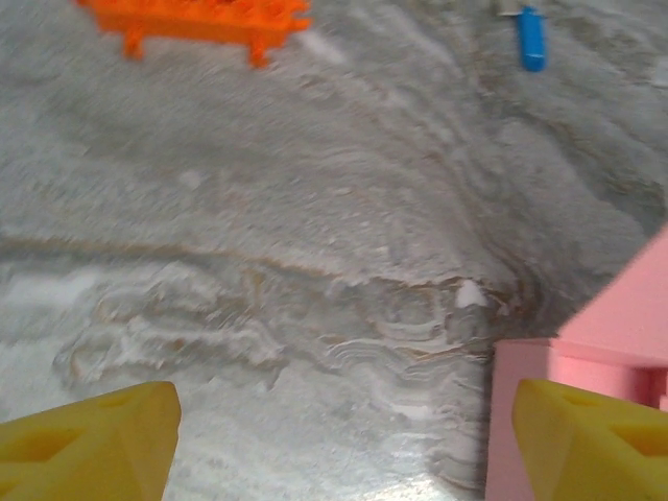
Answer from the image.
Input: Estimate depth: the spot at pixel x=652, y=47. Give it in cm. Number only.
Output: 35.0
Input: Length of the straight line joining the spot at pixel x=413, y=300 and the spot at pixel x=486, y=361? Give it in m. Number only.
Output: 0.064
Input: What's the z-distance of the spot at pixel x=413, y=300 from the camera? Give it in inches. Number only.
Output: 9.7
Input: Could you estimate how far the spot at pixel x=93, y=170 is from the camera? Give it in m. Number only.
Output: 0.200
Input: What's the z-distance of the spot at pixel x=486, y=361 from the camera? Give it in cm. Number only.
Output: 25.8
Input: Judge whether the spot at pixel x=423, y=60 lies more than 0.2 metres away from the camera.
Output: yes
